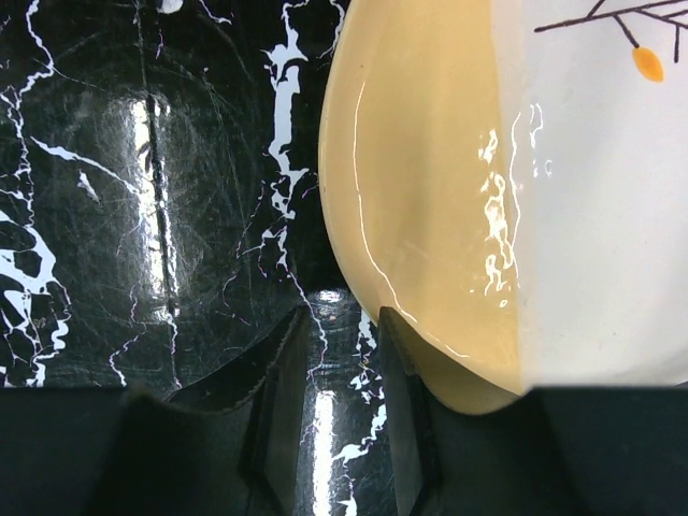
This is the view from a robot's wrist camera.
am i right that the spot at [340, 461] is further from camera than the spot at [492, 47]
(Y/N) Answer: Y
Camera distance of the glossy cream-rimmed round plate at [430, 194]? Answer in inches. Leave out the unit. Answer: 5.7
need distance the glossy cream-rimmed round plate at [430, 194] to the spot at [240, 367]
Answer in inches. Leave out the unit. Answer: 3.4
Verify: the spot at [240, 367] has smaller depth from the camera than the spot at [550, 287]. (Y/N) Answer: Y
